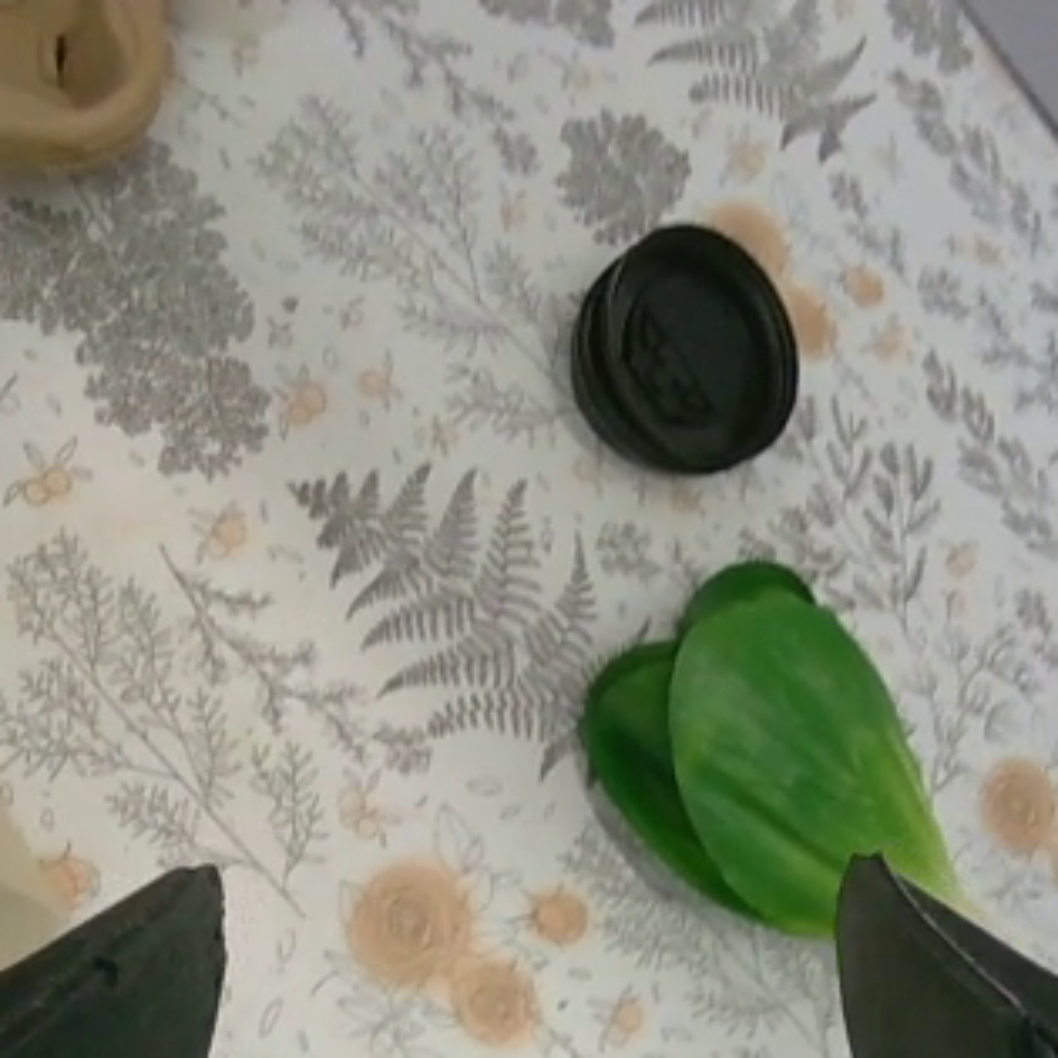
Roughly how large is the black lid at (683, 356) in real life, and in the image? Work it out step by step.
Actual span ≈ 8.9 cm
Edges: (615, 265), (756, 453)
Span in the image = √((756 − 615)² + (453 − 265)²) = 235 px
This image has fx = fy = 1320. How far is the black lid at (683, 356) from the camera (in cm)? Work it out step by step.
Distance = focal length × actual span ÷ span in the image = 1320 × 8.9 ÷ 235 = 50.0 cm
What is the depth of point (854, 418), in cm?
56.0
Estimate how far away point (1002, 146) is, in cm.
61.0
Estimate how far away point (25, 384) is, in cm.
45.6
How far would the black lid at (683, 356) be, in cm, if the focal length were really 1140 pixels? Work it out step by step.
Distance = focal length × actual span ÷ span in the image = 1140 × 8.9 ÷ 235 = 43.2 cm
